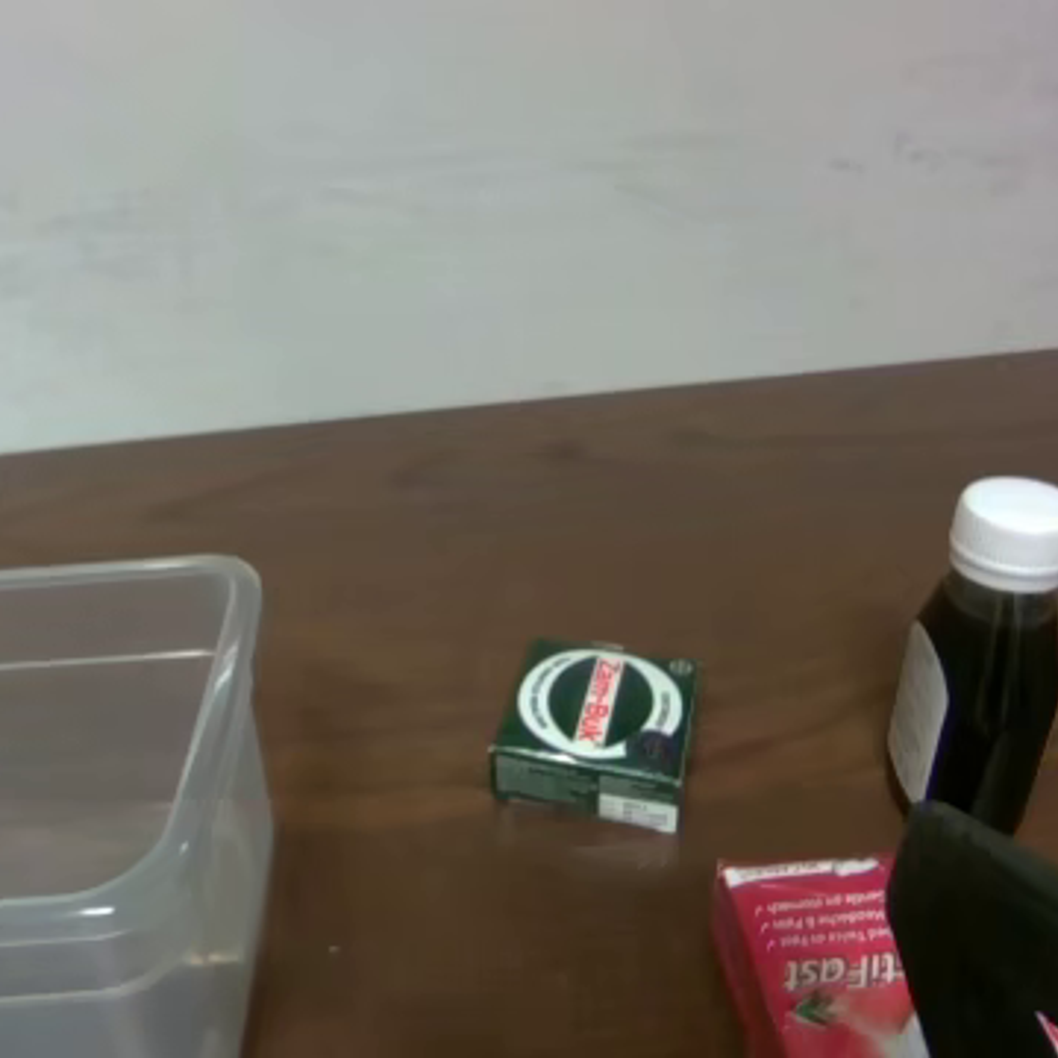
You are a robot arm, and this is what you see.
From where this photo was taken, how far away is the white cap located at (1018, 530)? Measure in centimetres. 24.8 cm
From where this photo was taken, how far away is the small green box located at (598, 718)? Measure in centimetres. 32.2 cm
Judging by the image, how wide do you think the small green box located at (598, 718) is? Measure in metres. 0.061 m
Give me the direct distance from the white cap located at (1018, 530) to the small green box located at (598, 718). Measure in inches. 5.4 in
